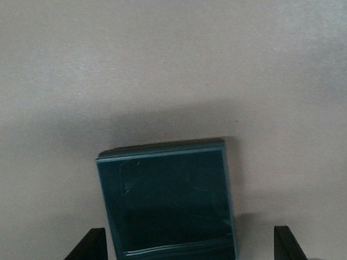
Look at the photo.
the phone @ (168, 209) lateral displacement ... left by 1 cm
